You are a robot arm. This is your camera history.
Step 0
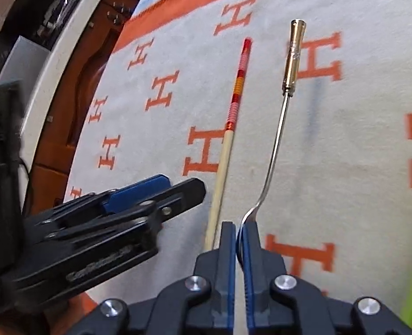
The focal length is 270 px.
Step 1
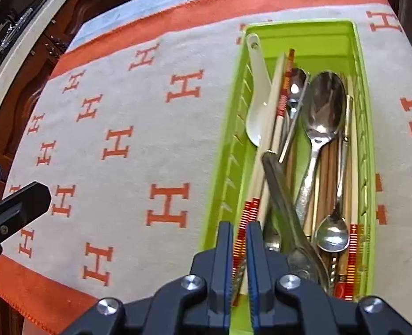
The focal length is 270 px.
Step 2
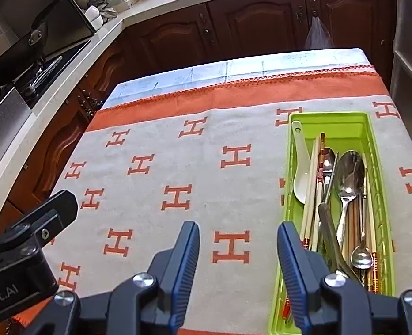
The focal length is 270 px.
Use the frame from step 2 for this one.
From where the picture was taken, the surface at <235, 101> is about 505 mm away.
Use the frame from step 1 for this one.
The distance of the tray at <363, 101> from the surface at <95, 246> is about 307 mm.
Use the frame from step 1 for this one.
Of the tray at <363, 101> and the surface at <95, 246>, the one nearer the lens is the tray at <363, 101>.
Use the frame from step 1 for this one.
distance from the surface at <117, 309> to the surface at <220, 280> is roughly 36 mm
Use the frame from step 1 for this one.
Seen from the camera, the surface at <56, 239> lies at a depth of 312 mm.
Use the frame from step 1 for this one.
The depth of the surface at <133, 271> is 249 mm.
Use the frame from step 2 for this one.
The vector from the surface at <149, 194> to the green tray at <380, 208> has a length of 331 mm.
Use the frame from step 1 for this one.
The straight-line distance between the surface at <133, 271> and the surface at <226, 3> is 396 mm.
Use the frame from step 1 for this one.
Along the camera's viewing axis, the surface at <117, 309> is 69 mm out.
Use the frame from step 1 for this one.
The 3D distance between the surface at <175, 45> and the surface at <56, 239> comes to 320 mm.
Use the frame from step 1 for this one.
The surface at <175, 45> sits 370 mm from the camera.
